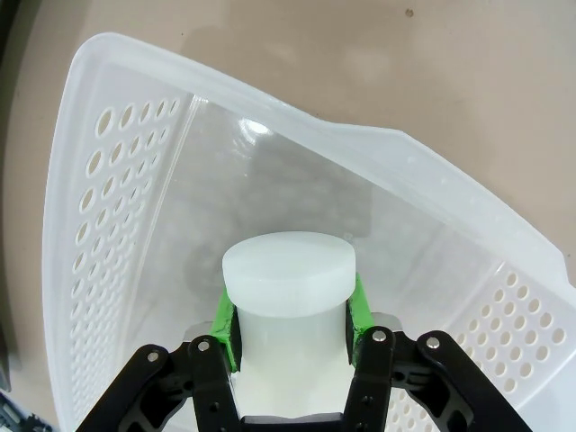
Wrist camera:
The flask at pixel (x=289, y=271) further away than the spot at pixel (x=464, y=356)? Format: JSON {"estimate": true}
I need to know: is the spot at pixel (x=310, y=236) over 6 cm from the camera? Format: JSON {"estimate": true}
